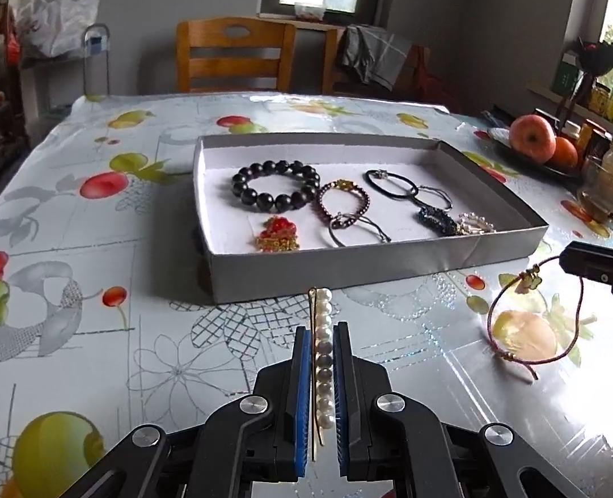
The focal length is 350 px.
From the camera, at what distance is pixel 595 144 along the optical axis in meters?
0.484

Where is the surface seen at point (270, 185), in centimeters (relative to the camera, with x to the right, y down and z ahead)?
(-3.4, -6.0, 32.8)

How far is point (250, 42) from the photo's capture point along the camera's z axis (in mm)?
1077

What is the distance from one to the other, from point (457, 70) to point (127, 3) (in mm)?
1423

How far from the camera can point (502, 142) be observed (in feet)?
1.753

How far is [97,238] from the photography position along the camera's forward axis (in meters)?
0.239

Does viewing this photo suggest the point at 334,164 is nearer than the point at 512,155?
Yes

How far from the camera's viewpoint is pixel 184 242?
0.249 metres

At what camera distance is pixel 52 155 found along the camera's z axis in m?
0.347

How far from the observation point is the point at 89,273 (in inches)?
8.22

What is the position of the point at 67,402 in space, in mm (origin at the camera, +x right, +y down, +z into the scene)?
(-123, 78, 135)

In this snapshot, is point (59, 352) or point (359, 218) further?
point (359, 218)

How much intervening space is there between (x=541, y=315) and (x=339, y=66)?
119.2 centimetres

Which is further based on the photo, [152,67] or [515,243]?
[152,67]

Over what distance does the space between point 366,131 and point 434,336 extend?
0.393 metres

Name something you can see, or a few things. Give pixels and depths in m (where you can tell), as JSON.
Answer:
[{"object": "pearl hair clip", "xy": [322, 325], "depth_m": 0.130}, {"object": "fruit-print cloth", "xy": [68, 285], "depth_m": 0.197}, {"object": "black bead bracelet", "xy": [273, 186]}]

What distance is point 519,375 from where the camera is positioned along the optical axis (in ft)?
0.593

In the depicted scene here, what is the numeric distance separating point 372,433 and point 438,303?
0.573 feet
